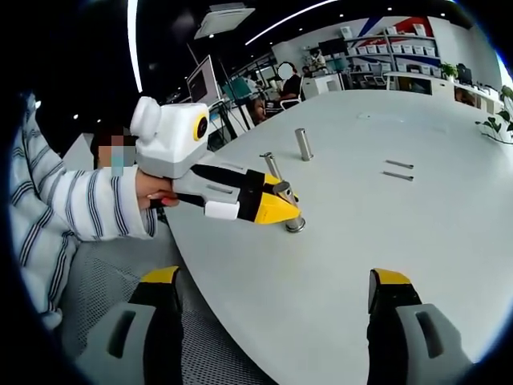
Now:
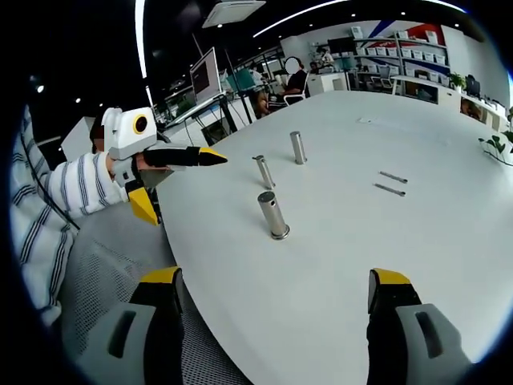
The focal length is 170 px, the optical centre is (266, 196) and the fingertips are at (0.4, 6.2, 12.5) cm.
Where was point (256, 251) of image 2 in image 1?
[269, 246]
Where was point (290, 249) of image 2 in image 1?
[304, 242]
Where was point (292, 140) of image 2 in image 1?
[298, 137]
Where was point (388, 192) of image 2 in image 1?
[396, 178]
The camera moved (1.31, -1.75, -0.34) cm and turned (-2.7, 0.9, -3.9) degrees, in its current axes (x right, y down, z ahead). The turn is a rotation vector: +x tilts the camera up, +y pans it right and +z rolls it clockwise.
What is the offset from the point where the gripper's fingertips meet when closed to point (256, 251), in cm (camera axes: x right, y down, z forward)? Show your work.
Match in image 1: (269, 246)
Lens distortion: too large to triangulate
Estimated depth ≈ 21.2 cm
Right of the camera ≈ -1.4 cm
Down from the camera ≈ 7.1 cm
From the fingertips = (right, down, depth) - fingertips = (-1.4, 7.1, 21.2) - (0.4, 6.2, 12.5) = (-1.8, 0.9, 8.7) cm
Between the fingers? no
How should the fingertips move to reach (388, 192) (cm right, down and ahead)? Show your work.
Match in image 1: (396, 178)
Lens distortion: too large to triangulate
Estimated depth ≈ 20.9 cm
Right of the camera ≈ 18.2 cm
Down from the camera ≈ -0.6 cm
From the fingertips = (right, down, depth) - fingertips = (18.2, -0.6, 20.9) - (0.4, 6.2, 12.5) = (17.8, -6.8, 8.4) cm
Between the fingers? no
